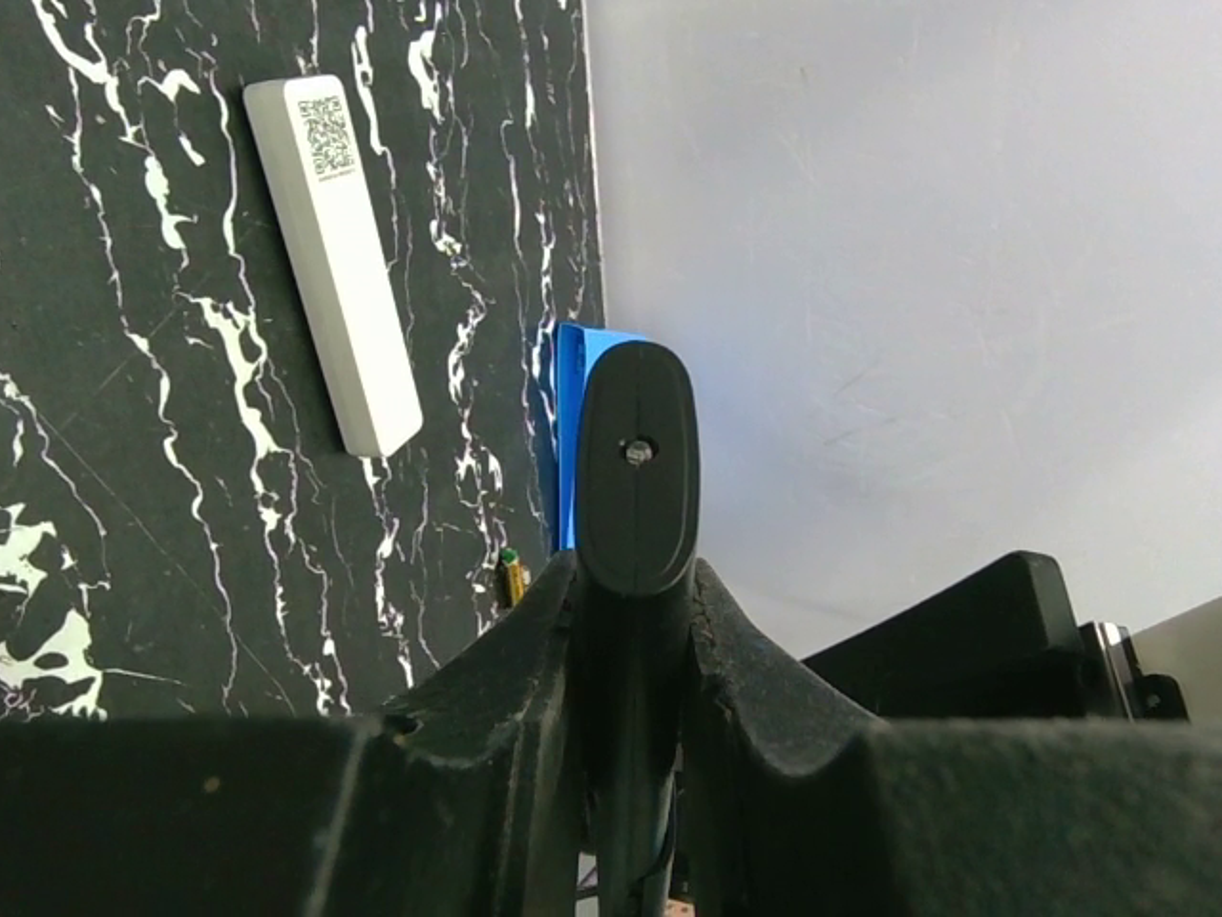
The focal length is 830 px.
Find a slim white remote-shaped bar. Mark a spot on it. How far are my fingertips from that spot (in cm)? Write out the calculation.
Where the fingertips would meet: pixel (632, 565), depth: about 14.9 cm
Slim white remote-shaped bar: pixel (298, 109), depth: about 29.2 cm
Ahead = object depth - fingertip depth = 29.2 - 14.9 = 14.3 cm
Right of the fingertips: about -12.1 cm
Down from the fingertips: about -14.5 cm
Distance = sqrt(ahead^2 + right^2 + down^2) = sqrt(14.3^2 + (-12.1)^2 + (-14.5)^2) = 23.7 cm
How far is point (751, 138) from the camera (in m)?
0.664
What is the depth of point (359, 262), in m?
0.329
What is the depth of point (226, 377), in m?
0.292
